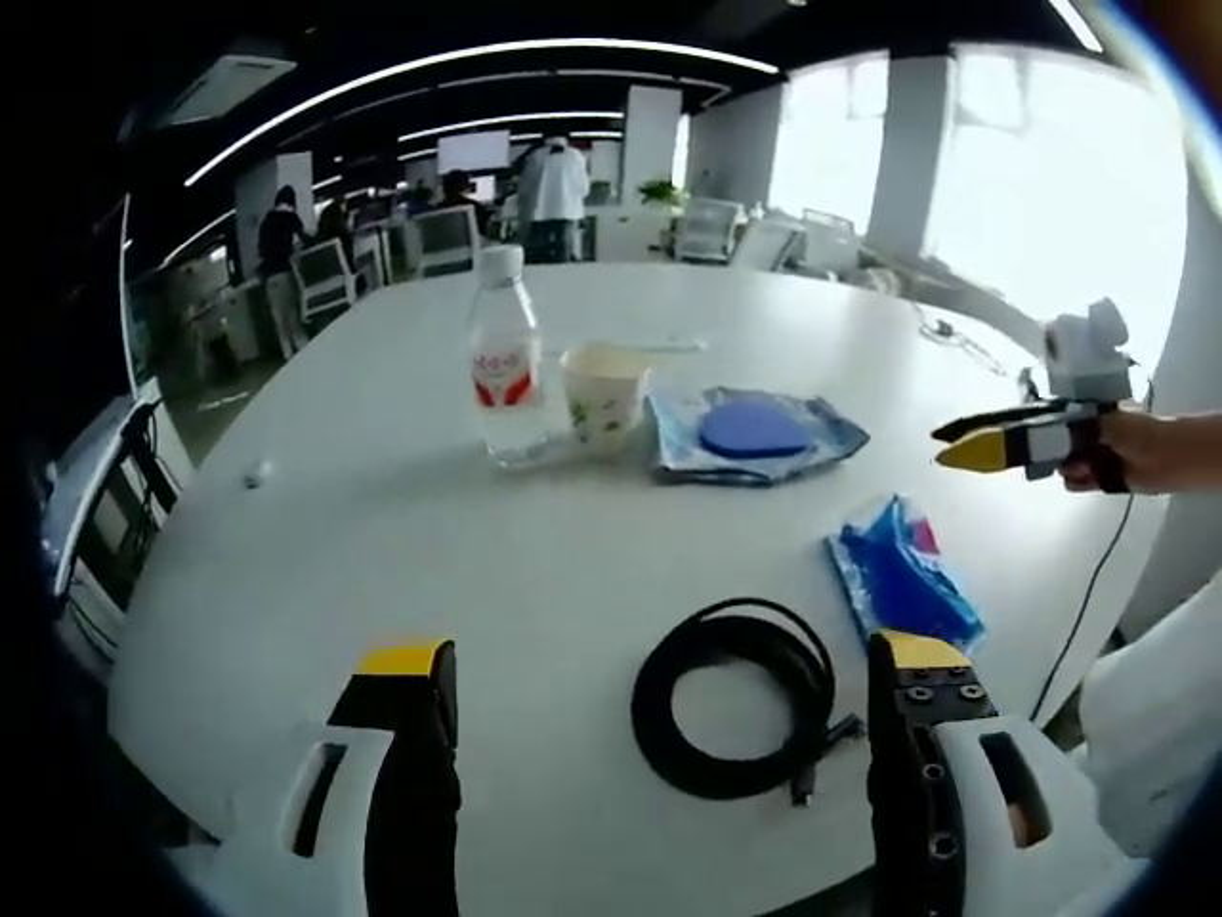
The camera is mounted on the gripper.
From the camera's view, which of left or right makes the statement 'the blue tissue pack at [898, 583] lies to the ___ of the white paper cup at [604, 405]' untrue?
Left
Would pushing the blue tissue pack at [898, 583] to the right, as seen from the camera, move it toward the white paper cup at [604, 405]?
No
